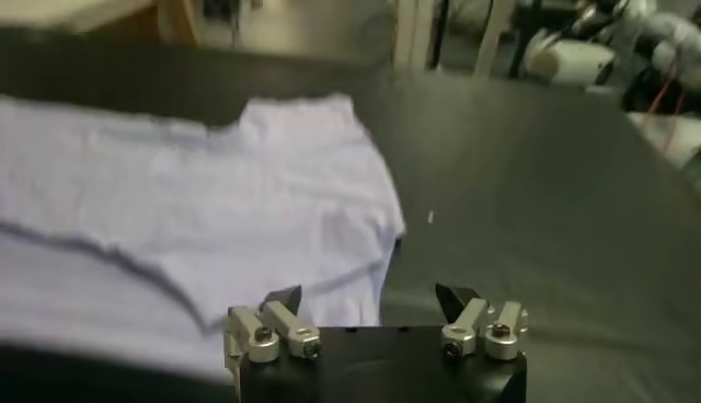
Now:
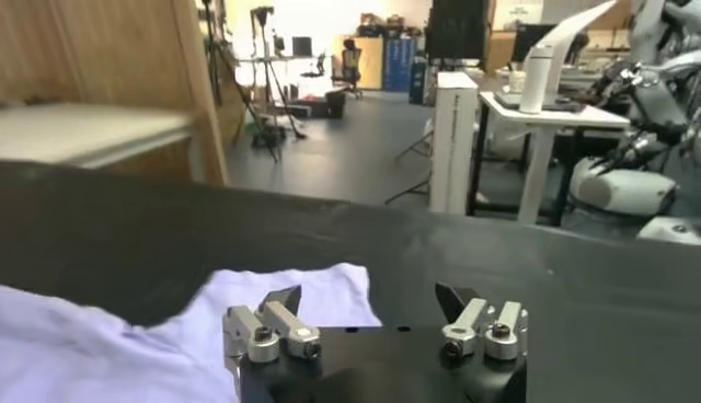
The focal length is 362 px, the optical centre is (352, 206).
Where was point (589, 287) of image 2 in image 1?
[491, 112]
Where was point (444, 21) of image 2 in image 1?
out of view
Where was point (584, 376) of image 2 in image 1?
[474, 152]
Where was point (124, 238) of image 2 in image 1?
[164, 87]
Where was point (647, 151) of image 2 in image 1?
[592, 23]
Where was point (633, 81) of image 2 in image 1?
out of view
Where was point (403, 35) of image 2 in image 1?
out of view
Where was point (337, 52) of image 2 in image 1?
out of view
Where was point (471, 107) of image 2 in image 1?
out of view
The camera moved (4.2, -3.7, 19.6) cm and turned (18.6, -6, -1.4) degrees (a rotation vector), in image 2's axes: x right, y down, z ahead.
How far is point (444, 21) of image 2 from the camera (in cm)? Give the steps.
In image 1: out of view, so can't triangulate
Depth by eye ≈ 186.4 cm
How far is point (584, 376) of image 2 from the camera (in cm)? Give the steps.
In image 1: (474, 152)
Lens distortion: small
With the camera's turn undone = (474, 152) rotated by (-18.6, 6, 1.4) degrees = (519, 275)
Shift in y = 275 - 376 = -101 px
Pixels from centre = 275 - 206 = 69 px
Depth = (focal length * move down - pixels from centre * move ahead) / shift = (362 * (-3.7) - 69 * 19.6) / (-101) = (-1339.4 - 1352.4) / (-101) = -2691.8 / (-101) = 26.7 cm
